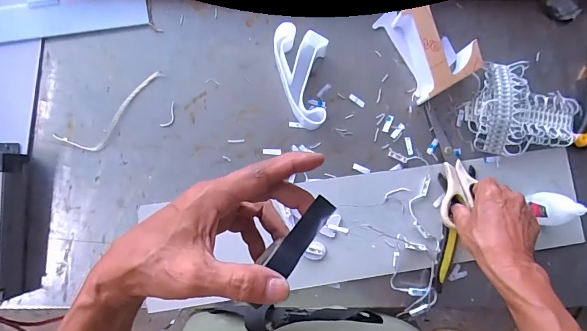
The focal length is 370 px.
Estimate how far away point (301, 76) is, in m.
0.49
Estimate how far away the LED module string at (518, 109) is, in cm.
52.9
